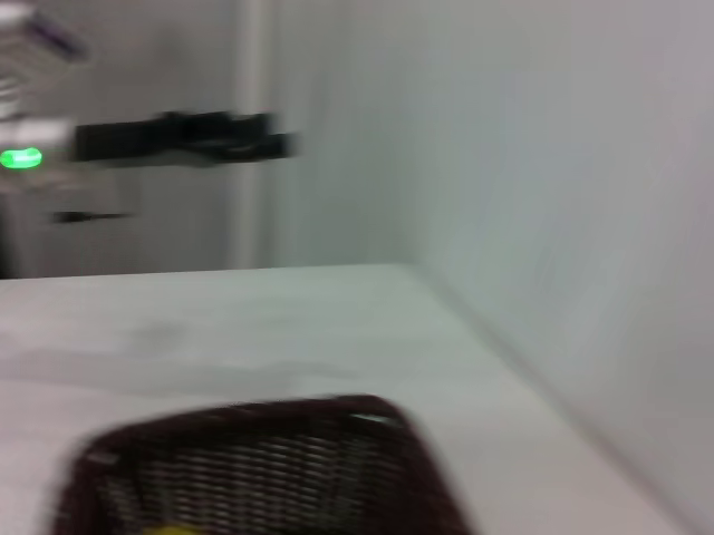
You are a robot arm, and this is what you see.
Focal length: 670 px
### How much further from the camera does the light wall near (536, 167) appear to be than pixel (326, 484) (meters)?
0.233 metres

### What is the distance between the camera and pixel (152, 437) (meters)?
0.413 metres

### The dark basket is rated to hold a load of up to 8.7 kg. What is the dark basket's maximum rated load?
8.7 kg

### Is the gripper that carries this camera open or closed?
That can't be told, because the camera's own gripper isn't visible in the photo.

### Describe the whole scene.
A dark basket with something yellow inside sits on a white surface beside a pale wall. At the upper left, part of a robot arm with a black end and a glowing green light reaches into view. The picture is blurry.

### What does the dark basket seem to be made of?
Woven wicker or wicker-like plastic

